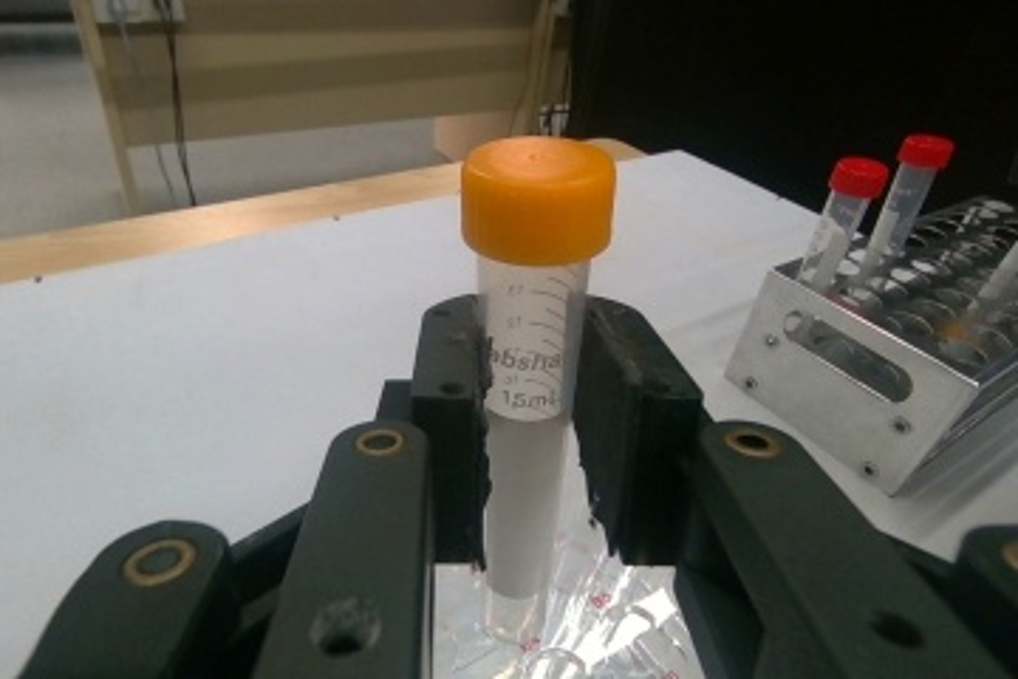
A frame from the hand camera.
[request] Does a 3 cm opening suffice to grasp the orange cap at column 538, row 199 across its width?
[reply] Yes
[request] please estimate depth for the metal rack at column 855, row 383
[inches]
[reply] 11.5 in.
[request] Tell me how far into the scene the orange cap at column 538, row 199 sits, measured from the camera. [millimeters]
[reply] 70 mm, roughly.
